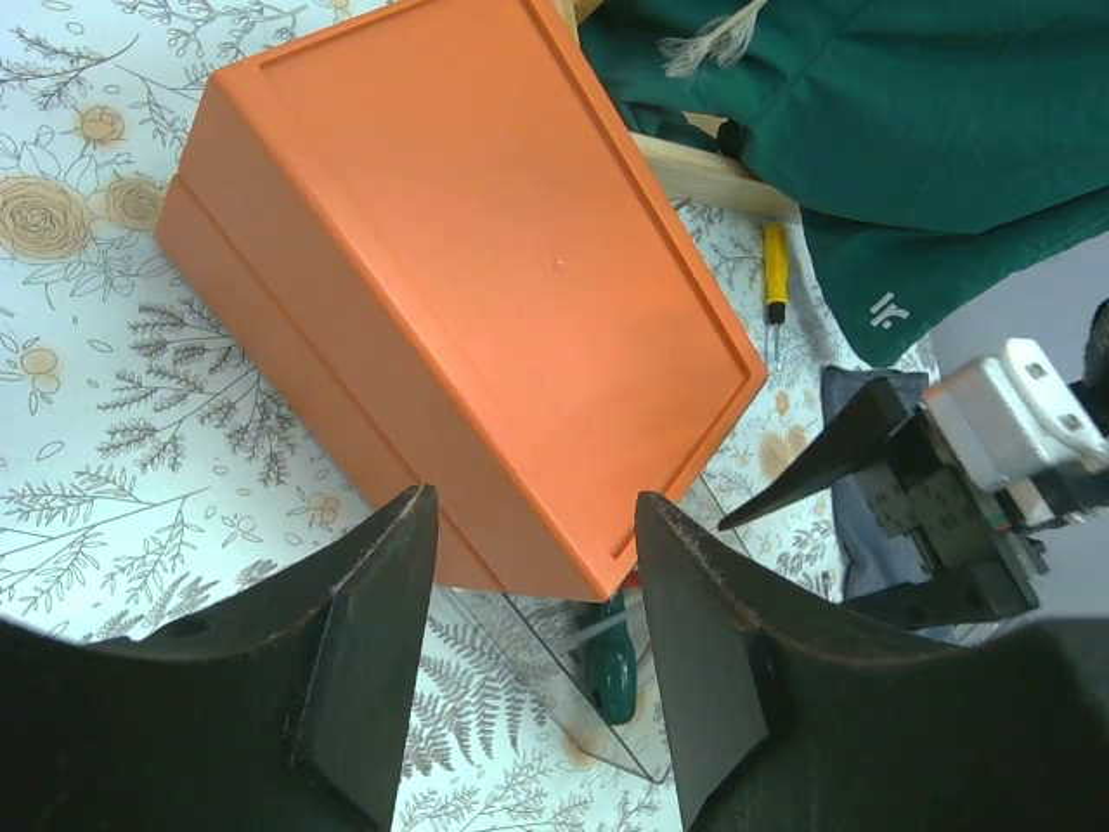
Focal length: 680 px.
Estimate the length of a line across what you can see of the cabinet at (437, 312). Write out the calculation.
True size ≈ 20.8 cm
Opposite edges: (304, 422), (637, 150)
Apparent size = √((637 - 304)² + (422 - 150)²) = 430 px
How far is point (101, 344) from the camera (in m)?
0.307
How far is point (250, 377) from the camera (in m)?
0.344
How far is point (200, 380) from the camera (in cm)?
33.0
